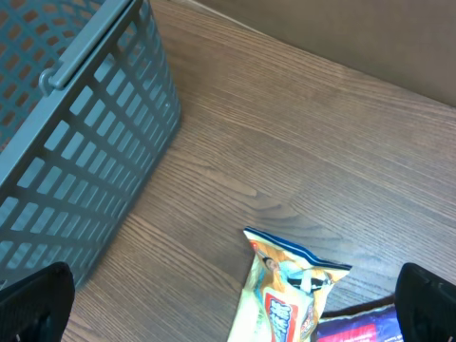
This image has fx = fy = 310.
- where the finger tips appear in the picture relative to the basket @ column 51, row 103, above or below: Below
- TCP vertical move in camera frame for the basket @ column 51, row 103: Up
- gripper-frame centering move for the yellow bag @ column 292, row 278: Right by 2.9 inches / down by 7.5 inches
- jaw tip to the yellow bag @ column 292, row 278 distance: 11.0 inches
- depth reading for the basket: 8.6 inches
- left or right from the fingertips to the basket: Left
